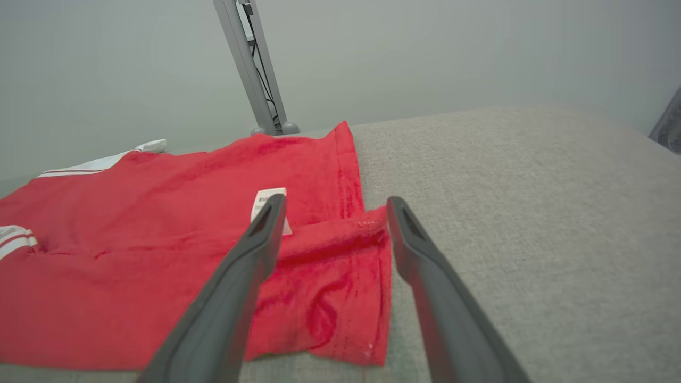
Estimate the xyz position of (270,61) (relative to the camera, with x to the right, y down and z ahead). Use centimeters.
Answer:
(-14.6, -26.5, 54.3)

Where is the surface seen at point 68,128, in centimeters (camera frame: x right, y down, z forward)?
(-66.0, -14.5, 60.6)

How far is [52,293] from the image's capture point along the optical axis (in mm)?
160

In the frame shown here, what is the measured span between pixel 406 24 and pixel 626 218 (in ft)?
1.59

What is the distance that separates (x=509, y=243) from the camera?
0.16m

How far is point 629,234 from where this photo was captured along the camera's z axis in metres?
0.16

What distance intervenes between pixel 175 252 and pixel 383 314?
0.14 metres

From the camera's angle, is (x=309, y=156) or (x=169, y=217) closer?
(x=169, y=217)

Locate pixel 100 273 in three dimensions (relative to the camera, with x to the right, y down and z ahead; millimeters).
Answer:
(-157, 57, 166)

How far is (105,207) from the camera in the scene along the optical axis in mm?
235

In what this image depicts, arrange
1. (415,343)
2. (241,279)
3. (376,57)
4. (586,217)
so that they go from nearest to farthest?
(241,279)
(415,343)
(586,217)
(376,57)

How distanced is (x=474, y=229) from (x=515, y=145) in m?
0.12

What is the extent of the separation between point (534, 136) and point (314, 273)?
25.2 cm

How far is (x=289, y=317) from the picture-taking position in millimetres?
129

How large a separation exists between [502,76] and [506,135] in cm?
40.9

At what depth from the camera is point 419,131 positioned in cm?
29.5

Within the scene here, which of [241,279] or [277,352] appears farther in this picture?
[277,352]

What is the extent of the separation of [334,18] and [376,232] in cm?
48.9

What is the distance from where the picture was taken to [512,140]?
0.25 m

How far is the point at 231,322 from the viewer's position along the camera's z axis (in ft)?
0.20

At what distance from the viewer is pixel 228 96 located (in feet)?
1.89

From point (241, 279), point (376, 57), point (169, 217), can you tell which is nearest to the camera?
point (241, 279)
